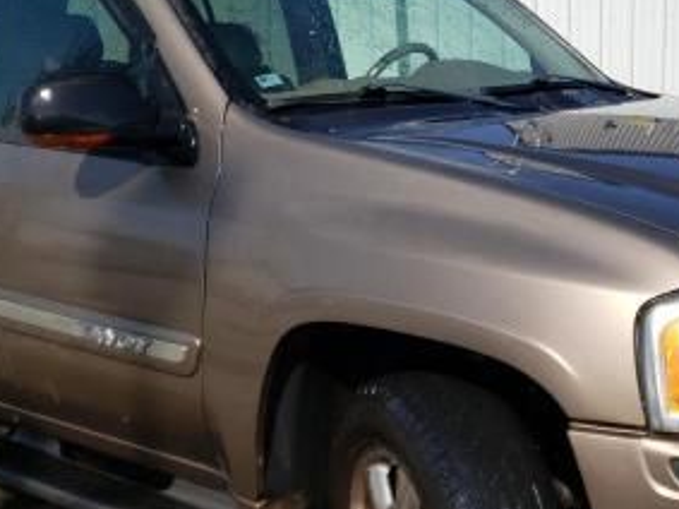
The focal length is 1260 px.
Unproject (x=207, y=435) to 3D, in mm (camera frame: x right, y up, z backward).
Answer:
(-309, -426, -2968)

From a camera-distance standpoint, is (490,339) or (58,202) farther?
(58,202)

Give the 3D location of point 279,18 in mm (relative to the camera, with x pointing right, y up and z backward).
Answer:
(-151, 603, -3279)

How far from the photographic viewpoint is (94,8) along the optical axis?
10.8ft

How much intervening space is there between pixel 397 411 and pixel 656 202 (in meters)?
0.66

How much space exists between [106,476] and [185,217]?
90cm

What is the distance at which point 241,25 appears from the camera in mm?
3180

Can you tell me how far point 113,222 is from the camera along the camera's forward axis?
3.05 meters

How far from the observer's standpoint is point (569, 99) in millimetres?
3481

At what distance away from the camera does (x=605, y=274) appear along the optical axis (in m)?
2.20

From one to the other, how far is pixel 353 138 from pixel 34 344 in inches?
43.2

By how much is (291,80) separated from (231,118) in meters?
0.28

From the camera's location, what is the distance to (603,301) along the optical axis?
2.19m

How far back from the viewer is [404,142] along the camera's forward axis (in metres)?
2.73

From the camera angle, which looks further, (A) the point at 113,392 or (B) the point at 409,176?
(A) the point at 113,392

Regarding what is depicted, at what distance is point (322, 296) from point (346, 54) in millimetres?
965

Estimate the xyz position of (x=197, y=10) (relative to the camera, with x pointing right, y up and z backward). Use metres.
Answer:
(-0.34, 0.59, -3.11)

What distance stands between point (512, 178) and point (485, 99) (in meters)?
0.89

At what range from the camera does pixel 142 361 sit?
304 cm

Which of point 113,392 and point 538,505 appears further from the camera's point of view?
point 113,392

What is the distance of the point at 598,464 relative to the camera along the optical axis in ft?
7.22
